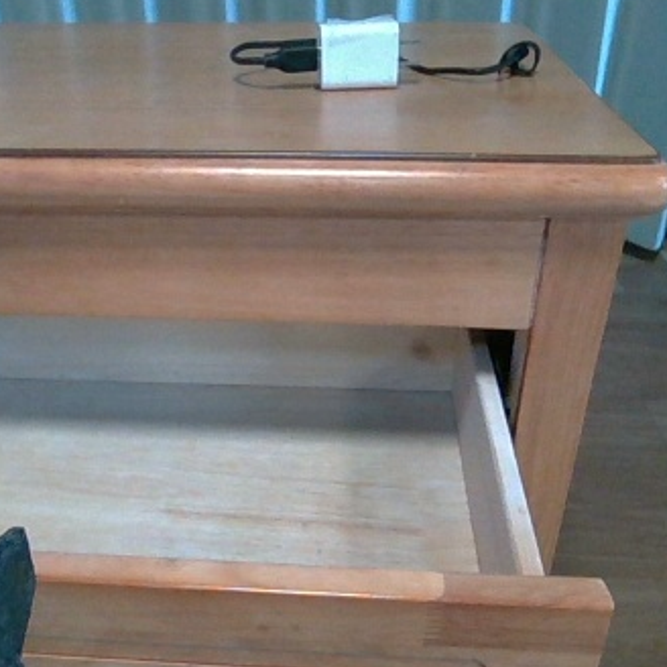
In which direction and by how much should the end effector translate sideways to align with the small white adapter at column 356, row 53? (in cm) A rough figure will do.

Right by 3 cm

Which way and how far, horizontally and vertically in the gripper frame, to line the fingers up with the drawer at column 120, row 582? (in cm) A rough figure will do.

Left by 6 cm and down by 13 cm

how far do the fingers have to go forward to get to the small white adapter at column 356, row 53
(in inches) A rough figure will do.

About 18 in

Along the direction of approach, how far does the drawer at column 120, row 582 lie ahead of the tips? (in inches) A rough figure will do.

About 5 in

